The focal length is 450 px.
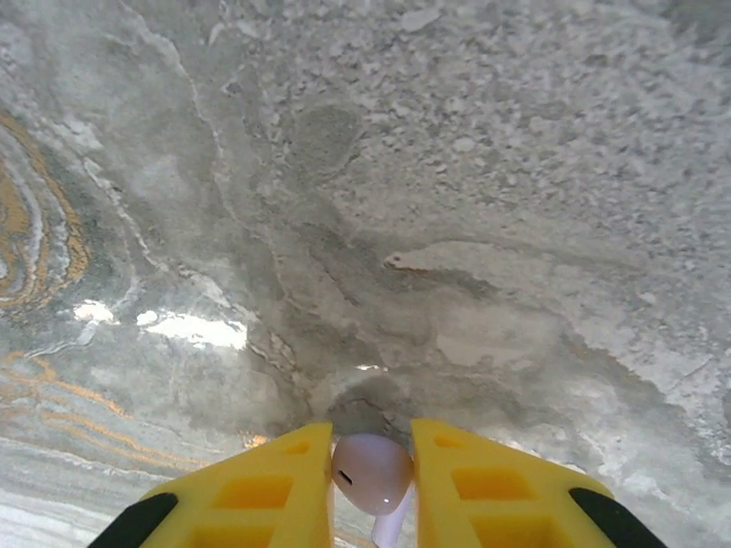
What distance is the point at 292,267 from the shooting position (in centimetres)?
8.3

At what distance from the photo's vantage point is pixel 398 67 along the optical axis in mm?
70

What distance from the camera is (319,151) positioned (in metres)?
0.075

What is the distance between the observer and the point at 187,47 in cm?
6.9

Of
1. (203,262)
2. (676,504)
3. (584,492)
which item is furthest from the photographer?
(676,504)

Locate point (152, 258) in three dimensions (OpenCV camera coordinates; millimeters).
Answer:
(-40, -3, 82)

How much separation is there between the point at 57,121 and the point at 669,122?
4.01 inches

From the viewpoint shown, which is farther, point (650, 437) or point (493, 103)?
point (650, 437)

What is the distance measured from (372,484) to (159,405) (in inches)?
1.89

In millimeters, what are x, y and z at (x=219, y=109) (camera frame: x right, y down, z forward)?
(-24, -27, 72)

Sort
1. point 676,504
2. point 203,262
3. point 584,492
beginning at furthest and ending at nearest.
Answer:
point 676,504 → point 203,262 → point 584,492

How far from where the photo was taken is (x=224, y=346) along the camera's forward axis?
8.9 centimetres

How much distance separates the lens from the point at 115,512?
10.6cm

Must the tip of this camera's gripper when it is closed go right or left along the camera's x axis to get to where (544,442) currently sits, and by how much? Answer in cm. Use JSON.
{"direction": "right", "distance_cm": 3.9}

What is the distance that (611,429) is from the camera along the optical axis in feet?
0.326

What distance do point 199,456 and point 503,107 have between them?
9.5cm

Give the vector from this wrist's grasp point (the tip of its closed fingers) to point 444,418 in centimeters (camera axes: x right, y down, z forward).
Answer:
(1.6, -0.4, 0.4)

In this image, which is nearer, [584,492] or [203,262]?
[584,492]

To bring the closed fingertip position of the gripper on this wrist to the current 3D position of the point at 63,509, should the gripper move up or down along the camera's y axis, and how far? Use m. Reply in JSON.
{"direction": "down", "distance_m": 0.021}

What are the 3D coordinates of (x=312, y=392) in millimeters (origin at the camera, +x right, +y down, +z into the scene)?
(-12, 25, 94)

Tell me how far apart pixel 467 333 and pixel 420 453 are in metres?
0.025

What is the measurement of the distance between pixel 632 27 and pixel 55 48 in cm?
9.0

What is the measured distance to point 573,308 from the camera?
0.087 m

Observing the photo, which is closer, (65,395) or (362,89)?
(362,89)

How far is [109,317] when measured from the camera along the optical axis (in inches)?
3.40

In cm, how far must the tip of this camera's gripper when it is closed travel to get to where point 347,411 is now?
0.8
